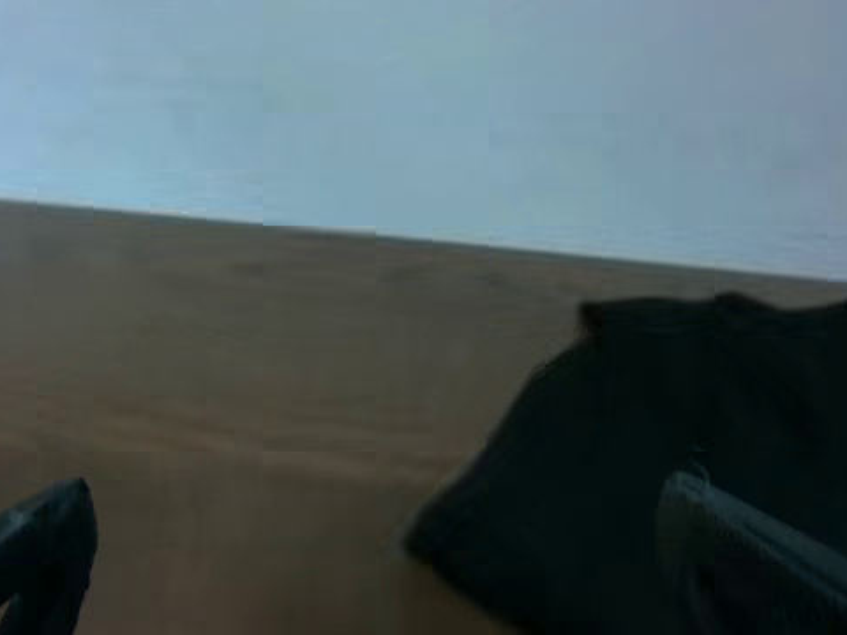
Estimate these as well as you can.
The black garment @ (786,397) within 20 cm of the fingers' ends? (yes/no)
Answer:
No
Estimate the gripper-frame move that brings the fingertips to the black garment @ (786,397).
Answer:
27.9 cm right, then 13.9 cm down, then 25.6 cm forward
